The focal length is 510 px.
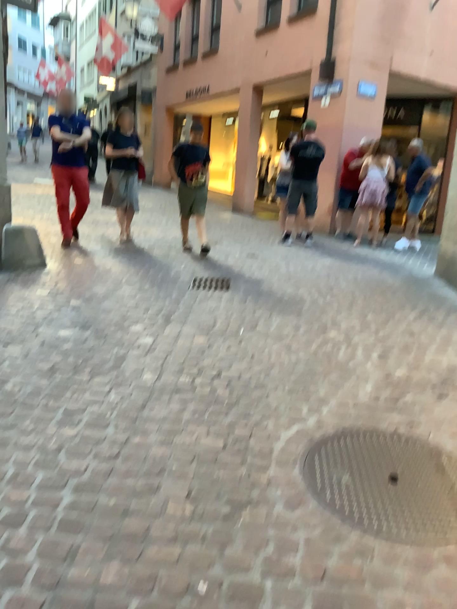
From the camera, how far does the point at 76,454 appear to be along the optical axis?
2035 millimetres

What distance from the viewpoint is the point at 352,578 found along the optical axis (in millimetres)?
1504

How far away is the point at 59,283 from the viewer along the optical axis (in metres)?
4.36

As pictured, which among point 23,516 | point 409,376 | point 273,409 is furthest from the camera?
point 409,376

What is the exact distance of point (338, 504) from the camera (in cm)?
182

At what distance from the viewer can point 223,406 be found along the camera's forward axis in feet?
8.23

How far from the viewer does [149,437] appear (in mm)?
2195

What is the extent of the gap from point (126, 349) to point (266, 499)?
1550 mm

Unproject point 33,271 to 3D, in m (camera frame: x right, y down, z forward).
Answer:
(-1.79, -0.24, 4.65)

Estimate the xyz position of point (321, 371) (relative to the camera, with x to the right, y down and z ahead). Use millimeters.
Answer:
(552, 432, 2979)

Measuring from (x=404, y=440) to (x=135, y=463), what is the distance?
1.20 metres

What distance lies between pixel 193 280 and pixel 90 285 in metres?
1.01

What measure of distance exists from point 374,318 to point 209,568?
113 inches

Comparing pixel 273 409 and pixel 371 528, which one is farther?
pixel 273 409

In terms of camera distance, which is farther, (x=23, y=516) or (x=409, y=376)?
(x=409, y=376)

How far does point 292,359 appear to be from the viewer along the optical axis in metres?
3.14

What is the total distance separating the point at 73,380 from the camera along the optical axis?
8.70ft

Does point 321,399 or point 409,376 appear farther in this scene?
point 409,376

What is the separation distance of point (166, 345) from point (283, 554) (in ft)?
6.07

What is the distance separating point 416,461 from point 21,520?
5.05 feet

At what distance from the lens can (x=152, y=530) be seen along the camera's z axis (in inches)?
65.4

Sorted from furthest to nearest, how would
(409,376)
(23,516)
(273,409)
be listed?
(409,376), (273,409), (23,516)

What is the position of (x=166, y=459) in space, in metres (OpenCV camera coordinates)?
(-0.25, 0.66, 2.06)
